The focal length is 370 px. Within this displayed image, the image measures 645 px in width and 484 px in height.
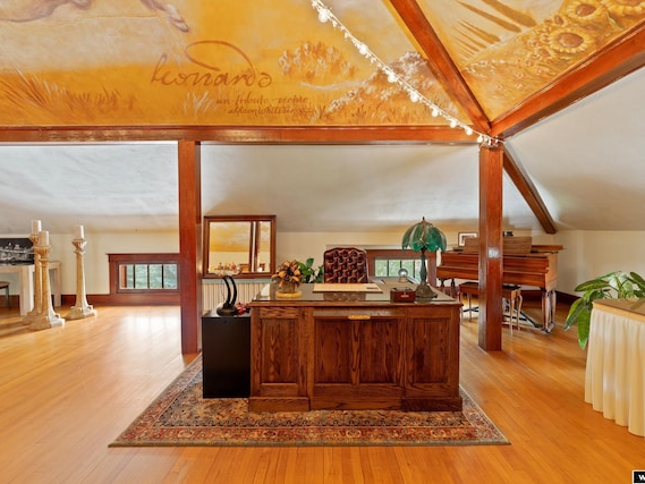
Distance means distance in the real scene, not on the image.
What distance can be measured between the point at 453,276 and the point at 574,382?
228 centimetres

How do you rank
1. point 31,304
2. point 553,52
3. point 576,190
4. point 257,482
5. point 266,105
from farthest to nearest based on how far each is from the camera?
point 31,304, point 576,190, point 266,105, point 553,52, point 257,482

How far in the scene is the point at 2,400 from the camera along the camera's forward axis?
3.08 m

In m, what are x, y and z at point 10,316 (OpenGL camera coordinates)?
(-4.91, -1.18, -5.99)

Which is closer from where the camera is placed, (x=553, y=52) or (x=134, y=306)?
(x=553, y=52)

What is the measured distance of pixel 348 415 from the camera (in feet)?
9.05

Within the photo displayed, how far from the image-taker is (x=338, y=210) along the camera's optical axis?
6.06 m

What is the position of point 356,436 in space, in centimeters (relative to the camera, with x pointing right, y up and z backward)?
(23, -130, -247)

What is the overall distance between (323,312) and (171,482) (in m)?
1.36

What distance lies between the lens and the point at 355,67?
357 centimetres

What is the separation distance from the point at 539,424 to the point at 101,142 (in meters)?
4.90

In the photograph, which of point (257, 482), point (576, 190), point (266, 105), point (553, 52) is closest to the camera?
point (257, 482)

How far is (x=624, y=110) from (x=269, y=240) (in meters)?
4.74

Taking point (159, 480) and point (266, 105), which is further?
point (266, 105)

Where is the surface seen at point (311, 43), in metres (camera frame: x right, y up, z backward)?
(-0.10, 1.82, -3.41)

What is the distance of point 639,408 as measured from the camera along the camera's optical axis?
2.37 metres

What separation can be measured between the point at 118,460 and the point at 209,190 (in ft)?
12.9

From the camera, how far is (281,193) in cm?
563

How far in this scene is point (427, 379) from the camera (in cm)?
282

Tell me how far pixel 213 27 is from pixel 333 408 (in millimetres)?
3356

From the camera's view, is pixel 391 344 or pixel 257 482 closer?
pixel 257 482

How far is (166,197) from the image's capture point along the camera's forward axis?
19.0 feet

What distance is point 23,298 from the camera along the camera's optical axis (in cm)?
583
